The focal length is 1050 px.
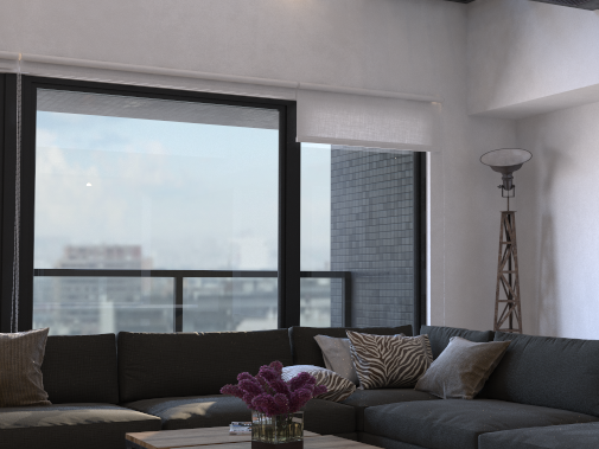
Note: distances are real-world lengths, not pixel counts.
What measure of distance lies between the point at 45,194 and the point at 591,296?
3.25m

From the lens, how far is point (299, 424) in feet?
12.1

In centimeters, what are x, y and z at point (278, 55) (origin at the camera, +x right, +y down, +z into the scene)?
(-13, -102, 633)

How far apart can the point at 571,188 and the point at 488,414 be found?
8.12ft

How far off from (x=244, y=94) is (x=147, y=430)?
2.35 m

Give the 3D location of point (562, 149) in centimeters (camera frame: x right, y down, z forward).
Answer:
(168, -48, 661)

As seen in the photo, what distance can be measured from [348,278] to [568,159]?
1585mm

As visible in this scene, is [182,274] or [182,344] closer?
[182,344]

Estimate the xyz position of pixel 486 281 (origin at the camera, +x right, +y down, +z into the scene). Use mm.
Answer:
(1242, 377, 6902)

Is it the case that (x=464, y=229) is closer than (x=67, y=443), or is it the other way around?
(x=67, y=443)

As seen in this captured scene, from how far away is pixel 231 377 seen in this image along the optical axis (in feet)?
18.0

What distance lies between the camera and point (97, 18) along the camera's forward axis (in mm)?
5868

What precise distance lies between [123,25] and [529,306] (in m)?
3.13

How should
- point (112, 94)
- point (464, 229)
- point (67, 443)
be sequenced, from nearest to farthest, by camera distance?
point (67, 443), point (112, 94), point (464, 229)

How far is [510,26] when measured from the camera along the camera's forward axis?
6.49m

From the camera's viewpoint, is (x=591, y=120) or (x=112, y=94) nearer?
(x=112, y=94)

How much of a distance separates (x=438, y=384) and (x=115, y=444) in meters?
1.68

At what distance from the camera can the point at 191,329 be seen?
6095 mm

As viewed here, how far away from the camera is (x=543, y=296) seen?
265 inches

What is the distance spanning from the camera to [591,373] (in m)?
4.61

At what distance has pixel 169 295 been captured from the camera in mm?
6050

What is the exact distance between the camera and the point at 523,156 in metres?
6.68

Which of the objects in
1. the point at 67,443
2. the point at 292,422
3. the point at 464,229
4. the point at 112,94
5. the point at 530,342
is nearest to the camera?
the point at 292,422
